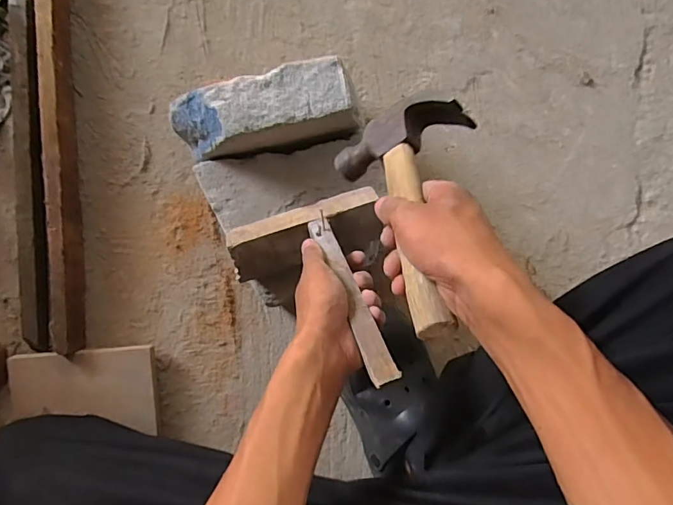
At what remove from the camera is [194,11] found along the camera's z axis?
1.973ft

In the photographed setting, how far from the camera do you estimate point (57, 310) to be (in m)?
0.567

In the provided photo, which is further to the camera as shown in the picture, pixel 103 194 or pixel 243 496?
pixel 103 194

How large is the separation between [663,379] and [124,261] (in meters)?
0.577

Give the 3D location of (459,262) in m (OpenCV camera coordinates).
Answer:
(0.074, 0.006, 0.284)

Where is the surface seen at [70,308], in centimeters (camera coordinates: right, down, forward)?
(-32.9, 6.9, 57.3)

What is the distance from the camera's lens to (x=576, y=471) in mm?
253

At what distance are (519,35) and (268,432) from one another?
0.575 meters

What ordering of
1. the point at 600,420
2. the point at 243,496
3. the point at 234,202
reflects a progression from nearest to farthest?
the point at 600,420 < the point at 243,496 < the point at 234,202

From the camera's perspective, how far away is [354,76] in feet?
2.016

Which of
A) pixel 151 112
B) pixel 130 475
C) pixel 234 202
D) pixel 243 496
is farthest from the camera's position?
pixel 151 112

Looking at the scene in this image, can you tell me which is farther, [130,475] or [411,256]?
[130,475]

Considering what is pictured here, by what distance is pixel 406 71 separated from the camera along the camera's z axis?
0.615 metres

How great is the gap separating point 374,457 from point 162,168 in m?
0.446

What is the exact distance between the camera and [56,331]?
0.565 meters

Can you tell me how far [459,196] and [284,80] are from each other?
0.858 feet

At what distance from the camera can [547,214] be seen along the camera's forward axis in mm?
628

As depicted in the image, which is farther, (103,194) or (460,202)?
(103,194)

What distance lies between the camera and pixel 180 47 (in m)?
0.601

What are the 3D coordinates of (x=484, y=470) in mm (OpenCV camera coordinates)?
(115, 170, 366)

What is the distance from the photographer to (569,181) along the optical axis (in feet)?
2.051

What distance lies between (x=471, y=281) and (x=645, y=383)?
10.5cm

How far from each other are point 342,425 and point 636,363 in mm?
431
